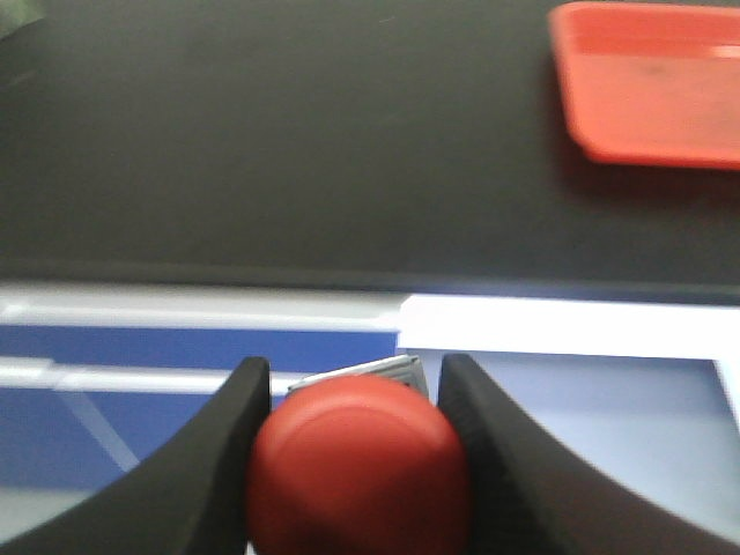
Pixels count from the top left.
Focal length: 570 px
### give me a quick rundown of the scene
A dark flat surface fills the upper part of the view, with a shallow red tray-like item at the top right. Below it are blue and greyish panels with white edges that look like drawers or a cabinet. Black gripper fingers come in from the bottom, with a rounded red thing between them.

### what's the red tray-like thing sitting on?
It's sitting on the dark countertop.

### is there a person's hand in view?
No, no hand visible.

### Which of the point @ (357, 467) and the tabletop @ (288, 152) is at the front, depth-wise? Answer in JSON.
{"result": "point @ (357, 467)"}

